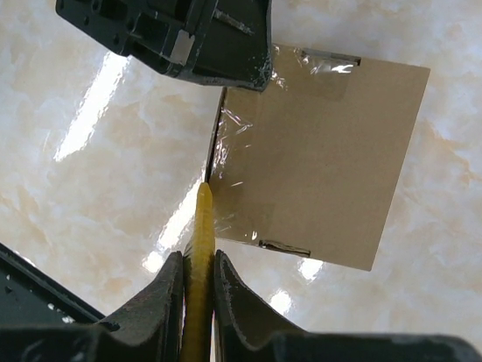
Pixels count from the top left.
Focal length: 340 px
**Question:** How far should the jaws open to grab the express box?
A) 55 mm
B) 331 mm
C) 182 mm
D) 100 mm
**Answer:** D

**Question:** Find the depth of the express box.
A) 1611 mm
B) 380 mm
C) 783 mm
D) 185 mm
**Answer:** D

